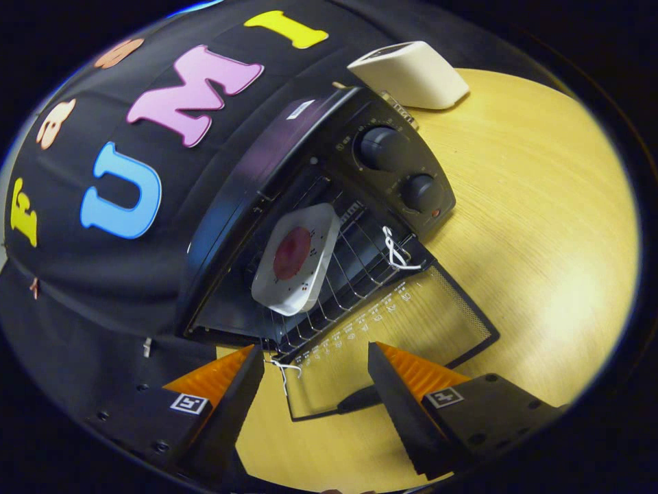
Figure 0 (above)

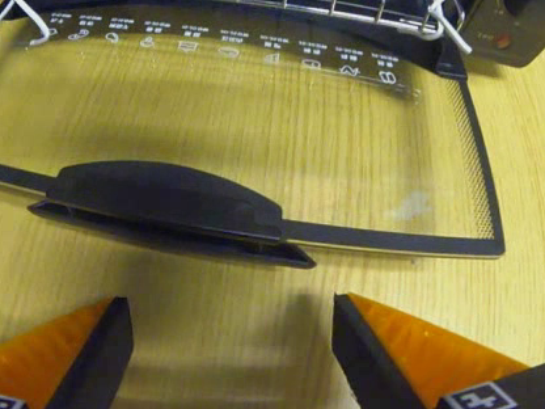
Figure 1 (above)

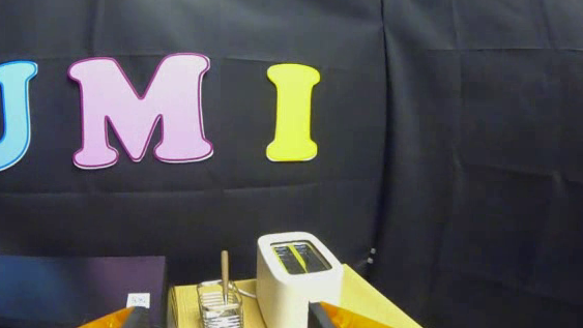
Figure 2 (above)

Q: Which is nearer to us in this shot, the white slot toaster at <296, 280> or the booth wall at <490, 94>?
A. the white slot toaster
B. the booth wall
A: A. the white slot toaster
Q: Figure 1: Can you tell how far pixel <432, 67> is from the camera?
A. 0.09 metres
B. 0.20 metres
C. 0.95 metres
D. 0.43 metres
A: B. 0.20 metres
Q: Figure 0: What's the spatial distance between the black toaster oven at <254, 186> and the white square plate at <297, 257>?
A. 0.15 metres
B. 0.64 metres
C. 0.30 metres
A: A. 0.15 metres
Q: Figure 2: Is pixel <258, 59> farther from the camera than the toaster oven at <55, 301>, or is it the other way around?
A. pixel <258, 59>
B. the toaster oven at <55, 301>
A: A. pixel <258, 59>
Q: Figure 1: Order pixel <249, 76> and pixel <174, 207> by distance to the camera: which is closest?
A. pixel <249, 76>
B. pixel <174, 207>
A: B. pixel <174, 207>
